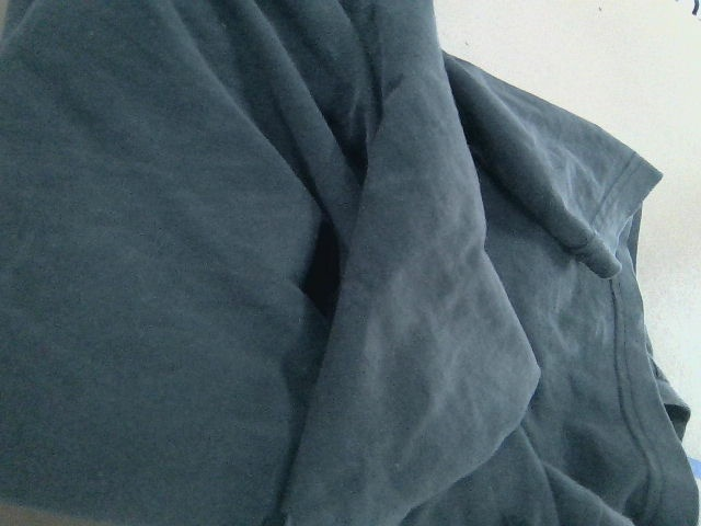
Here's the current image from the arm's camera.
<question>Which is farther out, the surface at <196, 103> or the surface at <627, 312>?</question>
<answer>the surface at <627, 312></answer>
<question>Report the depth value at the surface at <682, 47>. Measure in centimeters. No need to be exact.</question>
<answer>44 cm</answer>
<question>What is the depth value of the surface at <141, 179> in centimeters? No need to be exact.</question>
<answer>17 cm</answer>
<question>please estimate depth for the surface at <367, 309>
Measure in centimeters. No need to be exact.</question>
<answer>17 cm</answer>
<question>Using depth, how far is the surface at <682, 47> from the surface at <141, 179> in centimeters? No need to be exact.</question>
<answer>48 cm</answer>
